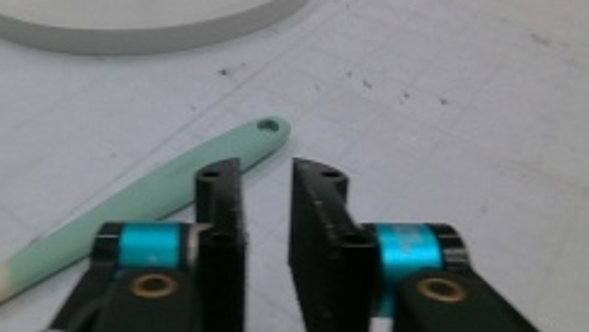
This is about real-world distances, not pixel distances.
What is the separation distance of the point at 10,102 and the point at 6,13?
5.6 cm

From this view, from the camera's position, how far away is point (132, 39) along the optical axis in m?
0.224

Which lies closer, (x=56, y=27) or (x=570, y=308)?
(x=570, y=308)

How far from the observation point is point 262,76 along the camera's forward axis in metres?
0.223

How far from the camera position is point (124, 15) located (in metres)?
0.230

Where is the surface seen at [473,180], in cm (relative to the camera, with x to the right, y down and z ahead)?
(5.9, 0.5, 18.7)

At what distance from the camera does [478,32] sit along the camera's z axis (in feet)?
0.868

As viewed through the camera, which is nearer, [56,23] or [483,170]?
[483,170]

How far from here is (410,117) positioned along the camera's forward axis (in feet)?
0.690

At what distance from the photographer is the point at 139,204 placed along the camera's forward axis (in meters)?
0.161

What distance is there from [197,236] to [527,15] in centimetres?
25.3

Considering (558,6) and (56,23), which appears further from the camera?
(558,6)

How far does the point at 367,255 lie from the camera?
7.9 cm

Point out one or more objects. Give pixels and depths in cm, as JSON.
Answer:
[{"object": "spatula", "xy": [66, 253], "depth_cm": 14.5}]

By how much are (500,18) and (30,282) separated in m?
0.246

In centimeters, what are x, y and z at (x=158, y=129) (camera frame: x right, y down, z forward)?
(-5.1, -1.4, 19.2)

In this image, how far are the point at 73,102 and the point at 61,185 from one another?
0.047m

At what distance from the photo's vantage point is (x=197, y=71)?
8.75 inches
